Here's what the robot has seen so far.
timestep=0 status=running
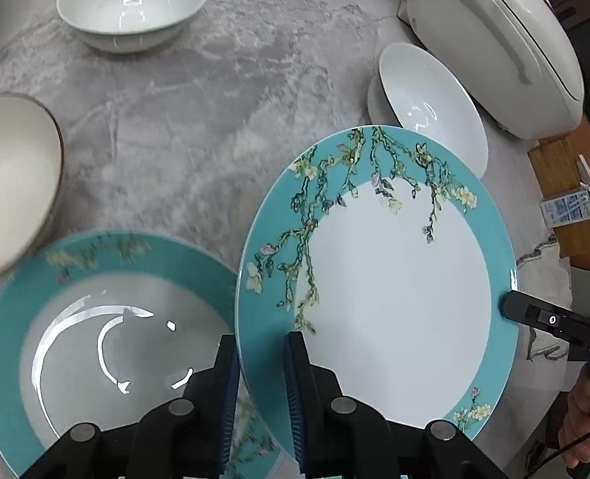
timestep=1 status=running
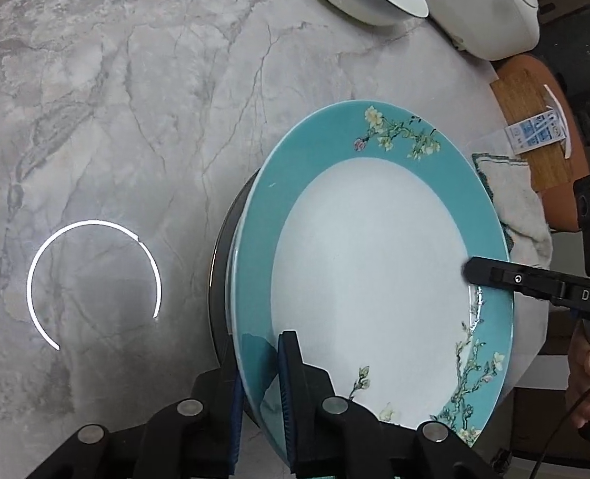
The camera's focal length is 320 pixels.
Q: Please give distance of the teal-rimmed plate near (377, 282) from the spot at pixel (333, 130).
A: Approximately 8.6 cm
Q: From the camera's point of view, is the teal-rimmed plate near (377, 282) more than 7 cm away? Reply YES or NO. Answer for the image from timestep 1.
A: YES
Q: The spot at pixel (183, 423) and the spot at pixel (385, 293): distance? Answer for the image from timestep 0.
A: Approximately 12.0 cm
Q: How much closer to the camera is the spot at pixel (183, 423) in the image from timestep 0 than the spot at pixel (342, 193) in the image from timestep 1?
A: 10.4 cm
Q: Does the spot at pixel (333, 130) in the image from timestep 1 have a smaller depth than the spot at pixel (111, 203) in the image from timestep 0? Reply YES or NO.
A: YES
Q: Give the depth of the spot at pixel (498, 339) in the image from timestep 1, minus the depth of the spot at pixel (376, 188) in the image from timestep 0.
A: 4.3 cm
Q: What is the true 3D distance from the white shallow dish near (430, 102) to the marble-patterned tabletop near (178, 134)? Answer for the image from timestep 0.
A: Approximately 31.3 cm
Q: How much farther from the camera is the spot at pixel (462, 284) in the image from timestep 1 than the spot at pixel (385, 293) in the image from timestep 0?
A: 6.1 cm
